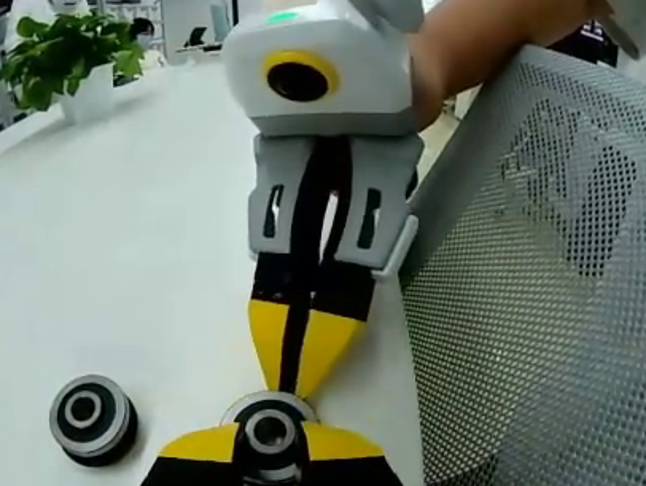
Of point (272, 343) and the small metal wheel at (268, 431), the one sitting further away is point (272, 343).
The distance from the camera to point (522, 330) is 15.4 centimetres.
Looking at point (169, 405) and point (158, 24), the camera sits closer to point (169, 405).
